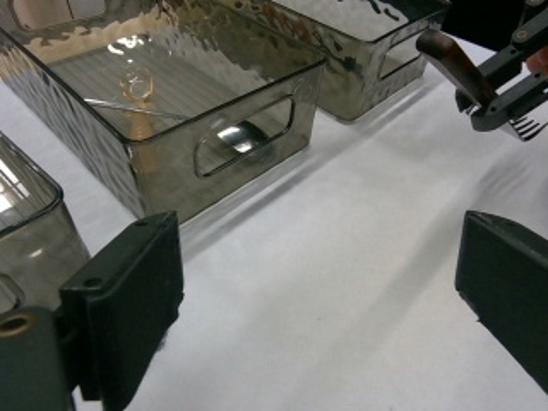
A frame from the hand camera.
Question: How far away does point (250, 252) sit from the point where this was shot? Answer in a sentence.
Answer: Seen from the camera, point (250, 252) lies at a depth of 236 mm.

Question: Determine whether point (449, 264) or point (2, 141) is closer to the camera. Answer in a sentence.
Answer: For point (449, 264) versus point (2, 141), closer to the camera is point (2, 141).

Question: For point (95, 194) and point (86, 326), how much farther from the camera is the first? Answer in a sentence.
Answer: The camera's distance to point (95, 194) is greater than its distance to point (86, 326) by 196 mm.

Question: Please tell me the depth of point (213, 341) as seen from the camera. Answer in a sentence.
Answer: Point (213, 341) appears at a camera distance of 197 mm.

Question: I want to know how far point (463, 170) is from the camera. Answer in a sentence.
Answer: The camera sees point (463, 170) at a depth of 304 mm.

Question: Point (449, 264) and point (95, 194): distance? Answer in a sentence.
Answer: A straight line from point (449, 264) to point (95, 194) would be 243 mm long.

